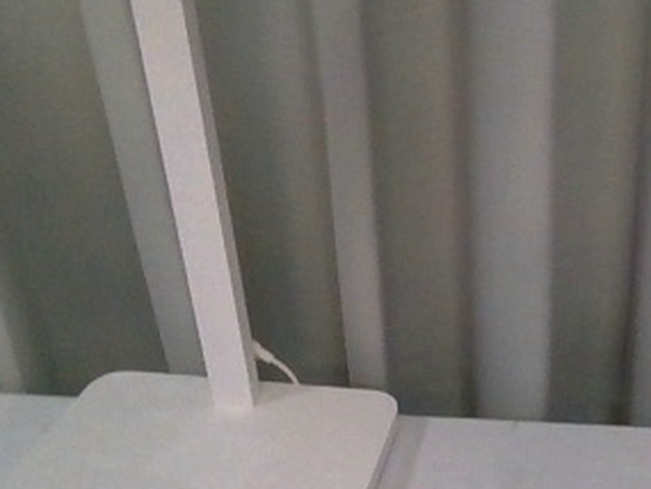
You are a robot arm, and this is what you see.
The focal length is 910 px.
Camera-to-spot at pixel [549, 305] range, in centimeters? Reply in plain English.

The z-distance from the camera to the spot at pixel [549, 305] is 59.6 centimeters.

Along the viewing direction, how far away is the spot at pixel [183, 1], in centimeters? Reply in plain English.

The estimated depth of the spot at pixel [183, 1] from the camera is 48.7 centimeters.

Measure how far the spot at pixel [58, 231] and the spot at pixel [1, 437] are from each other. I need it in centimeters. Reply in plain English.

Straight-line distance, the spot at pixel [58, 231] to the spot at pixel [1, 437]: 15.4 centimeters.

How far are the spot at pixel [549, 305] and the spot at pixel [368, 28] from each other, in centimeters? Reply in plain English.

The vector from the spot at pixel [549, 305] to the spot at pixel [368, 28] has a length of 21.0 centimeters.

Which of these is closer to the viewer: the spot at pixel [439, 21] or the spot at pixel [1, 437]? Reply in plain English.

The spot at pixel [439, 21] and the spot at pixel [1, 437] differ in depth, and the closer of them is the spot at pixel [439, 21].

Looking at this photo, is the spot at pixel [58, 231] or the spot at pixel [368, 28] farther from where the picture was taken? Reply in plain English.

In this photo, of the spot at pixel [58, 231] and the spot at pixel [368, 28], the more distant one is the spot at pixel [58, 231].

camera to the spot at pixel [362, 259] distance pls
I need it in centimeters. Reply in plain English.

The image puts the spot at pixel [362, 259] at a depth of 61.8 centimeters.

